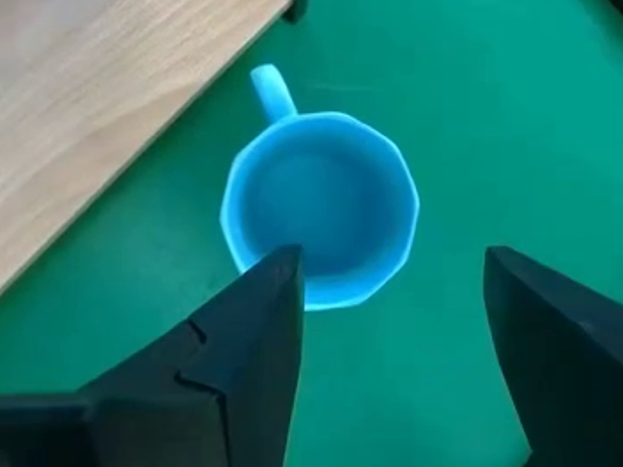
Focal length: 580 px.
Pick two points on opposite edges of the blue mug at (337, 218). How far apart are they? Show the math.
Physical span ≈ 8.9 cm
Opposite edges: (235, 155), (405, 260)
Span in pixels = √((405 - 235)² + (260 - 155)²) = 200 px
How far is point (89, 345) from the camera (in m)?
0.331
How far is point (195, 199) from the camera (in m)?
0.344
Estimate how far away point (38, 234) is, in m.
0.290
